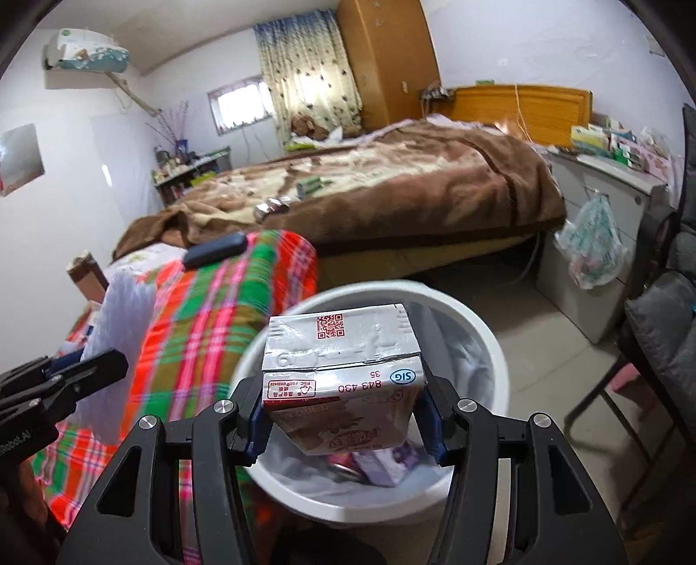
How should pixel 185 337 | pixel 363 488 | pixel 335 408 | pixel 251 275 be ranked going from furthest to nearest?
1. pixel 251 275
2. pixel 185 337
3. pixel 363 488
4. pixel 335 408

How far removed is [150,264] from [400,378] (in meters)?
0.903

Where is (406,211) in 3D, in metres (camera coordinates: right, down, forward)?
(0.167, -0.195, 0.651)

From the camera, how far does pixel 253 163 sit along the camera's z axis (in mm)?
2416

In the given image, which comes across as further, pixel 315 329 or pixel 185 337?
pixel 185 337

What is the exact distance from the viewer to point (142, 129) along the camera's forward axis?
1.683 meters

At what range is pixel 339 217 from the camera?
65.5cm

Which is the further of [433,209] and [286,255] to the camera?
[433,209]

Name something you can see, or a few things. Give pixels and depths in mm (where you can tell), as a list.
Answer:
- bin (492, 348): 190 mm
- cabinet (577, 306)

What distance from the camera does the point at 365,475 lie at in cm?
23.4

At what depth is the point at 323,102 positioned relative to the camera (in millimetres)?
2159

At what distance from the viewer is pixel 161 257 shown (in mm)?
750

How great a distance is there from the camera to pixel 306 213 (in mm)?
678

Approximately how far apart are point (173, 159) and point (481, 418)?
9.568 feet

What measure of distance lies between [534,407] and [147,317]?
0.814 meters

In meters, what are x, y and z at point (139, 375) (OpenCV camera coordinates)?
(-0.249, 0.108, 0.251)

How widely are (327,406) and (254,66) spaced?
2.950 m

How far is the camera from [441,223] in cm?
66.6
